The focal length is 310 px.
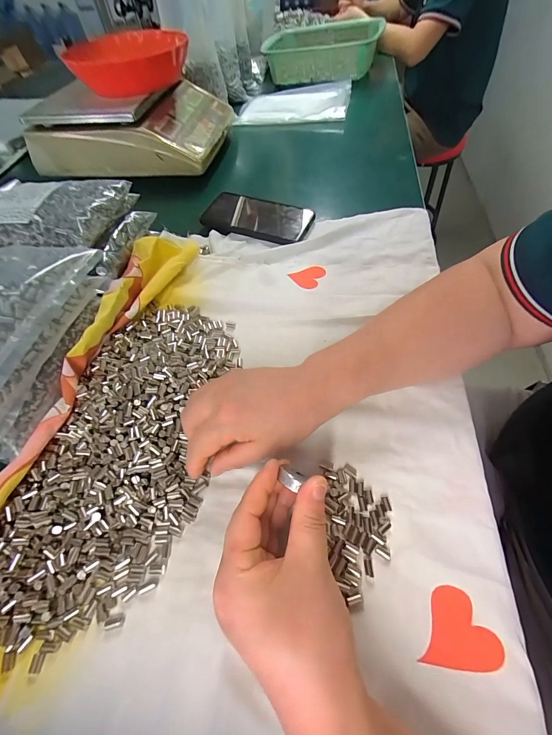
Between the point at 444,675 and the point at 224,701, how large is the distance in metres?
0.13

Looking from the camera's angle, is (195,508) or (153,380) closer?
(195,508)

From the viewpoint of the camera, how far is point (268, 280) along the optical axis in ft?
1.31

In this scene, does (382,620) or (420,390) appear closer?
(382,620)

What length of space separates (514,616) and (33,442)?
1.202 ft

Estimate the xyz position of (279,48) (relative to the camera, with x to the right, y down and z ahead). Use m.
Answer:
(0.010, -0.822, 0.805)

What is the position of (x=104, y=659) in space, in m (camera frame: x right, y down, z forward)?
(-0.110, 0.188, 0.201)

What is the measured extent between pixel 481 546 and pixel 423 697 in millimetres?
97

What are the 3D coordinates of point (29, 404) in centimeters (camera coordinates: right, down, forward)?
(-21.9, 3.3, 27.8)

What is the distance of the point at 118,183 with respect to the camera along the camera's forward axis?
385mm

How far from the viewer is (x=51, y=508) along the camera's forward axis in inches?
9.55

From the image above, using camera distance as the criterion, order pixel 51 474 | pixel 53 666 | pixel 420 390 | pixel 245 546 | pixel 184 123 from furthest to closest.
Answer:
pixel 184 123 > pixel 420 390 > pixel 51 474 > pixel 53 666 > pixel 245 546

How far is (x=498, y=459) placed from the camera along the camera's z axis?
35.6 cm

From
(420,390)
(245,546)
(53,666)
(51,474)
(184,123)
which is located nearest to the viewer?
(245,546)

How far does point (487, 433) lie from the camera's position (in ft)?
1.32

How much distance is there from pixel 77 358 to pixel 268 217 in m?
0.32

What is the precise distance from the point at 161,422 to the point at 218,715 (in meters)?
0.20

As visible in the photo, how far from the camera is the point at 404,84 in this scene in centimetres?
104.9

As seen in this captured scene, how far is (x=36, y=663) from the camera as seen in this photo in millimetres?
201

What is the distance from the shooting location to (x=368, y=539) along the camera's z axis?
0.740 ft

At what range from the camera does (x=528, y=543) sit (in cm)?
32.0

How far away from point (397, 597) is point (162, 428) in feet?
0.71
